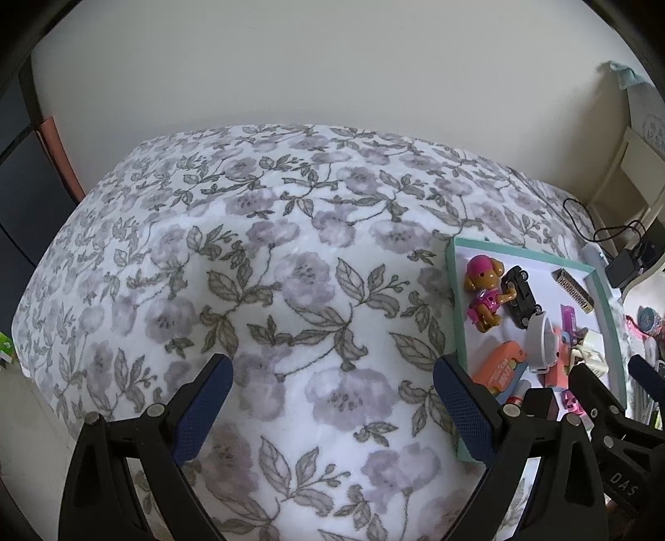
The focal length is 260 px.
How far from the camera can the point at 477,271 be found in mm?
233

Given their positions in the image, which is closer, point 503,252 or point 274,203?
point 503,252

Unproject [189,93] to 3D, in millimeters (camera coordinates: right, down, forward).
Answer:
(-370, -502, 447)

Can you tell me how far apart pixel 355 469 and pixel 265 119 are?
0.66m

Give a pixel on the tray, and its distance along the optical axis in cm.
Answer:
(459,308), 22.2 cm

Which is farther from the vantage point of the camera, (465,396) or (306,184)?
(306,184)

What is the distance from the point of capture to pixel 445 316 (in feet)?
0.80

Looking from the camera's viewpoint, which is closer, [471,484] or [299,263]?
[471,484]

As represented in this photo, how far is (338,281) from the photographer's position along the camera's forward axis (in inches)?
10.51

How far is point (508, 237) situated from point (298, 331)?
12.58 inches

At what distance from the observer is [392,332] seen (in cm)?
23.7

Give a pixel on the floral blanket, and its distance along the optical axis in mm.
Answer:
(249, 271), 274 mm

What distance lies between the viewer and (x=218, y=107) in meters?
0.48

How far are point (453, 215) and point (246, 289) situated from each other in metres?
0.29

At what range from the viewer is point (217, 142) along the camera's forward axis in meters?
0.46

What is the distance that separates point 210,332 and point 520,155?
667 mm

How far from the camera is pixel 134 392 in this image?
0.20 m

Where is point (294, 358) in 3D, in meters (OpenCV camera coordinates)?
(-0.033, 0.066, 0.223)

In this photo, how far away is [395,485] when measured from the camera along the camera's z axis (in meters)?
0.16
